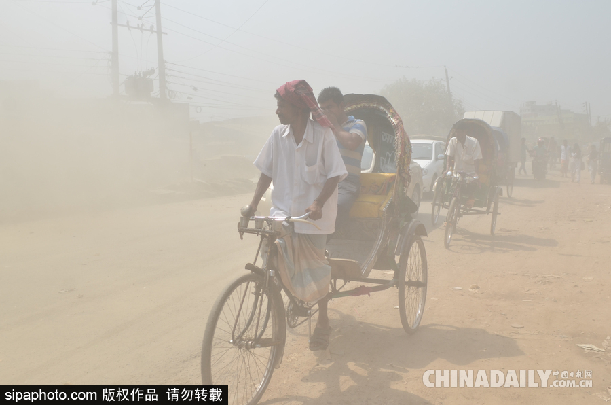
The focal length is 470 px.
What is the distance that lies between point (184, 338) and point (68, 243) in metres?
4.76

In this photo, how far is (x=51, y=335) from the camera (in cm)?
426

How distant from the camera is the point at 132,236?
8656 mm

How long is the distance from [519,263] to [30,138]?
16.7m

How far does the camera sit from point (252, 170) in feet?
86.1

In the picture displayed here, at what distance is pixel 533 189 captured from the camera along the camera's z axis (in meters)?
19.0

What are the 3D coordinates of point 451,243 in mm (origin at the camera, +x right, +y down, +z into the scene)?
(2694, 760, 8672)

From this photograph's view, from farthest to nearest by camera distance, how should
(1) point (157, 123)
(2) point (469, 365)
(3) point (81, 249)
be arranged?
(1) point (157, 123) > (3) point (81, 249) > (2) point (469, 365)

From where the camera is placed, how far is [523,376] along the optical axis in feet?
11.7

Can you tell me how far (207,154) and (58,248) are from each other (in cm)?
2782

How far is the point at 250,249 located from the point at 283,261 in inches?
184

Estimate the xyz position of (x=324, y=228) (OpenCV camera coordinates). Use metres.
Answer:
(0.14, 0.19, 3.40)

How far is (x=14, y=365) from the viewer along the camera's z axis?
145 inches

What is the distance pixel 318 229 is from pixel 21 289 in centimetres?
418

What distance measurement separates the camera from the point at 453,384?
11.4 feet

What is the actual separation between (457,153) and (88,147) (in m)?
14.8

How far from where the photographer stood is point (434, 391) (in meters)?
3.39

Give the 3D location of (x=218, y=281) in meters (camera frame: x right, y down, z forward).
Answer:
(-1.10, 1.01, 5.98)

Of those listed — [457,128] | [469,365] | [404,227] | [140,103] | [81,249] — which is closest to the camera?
[469,365]

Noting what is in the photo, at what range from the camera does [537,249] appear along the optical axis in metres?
8.12

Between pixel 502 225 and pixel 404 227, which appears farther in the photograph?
pixel 502 225

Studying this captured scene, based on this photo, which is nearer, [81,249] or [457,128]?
[81,249]

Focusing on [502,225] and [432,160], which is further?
[432,160]
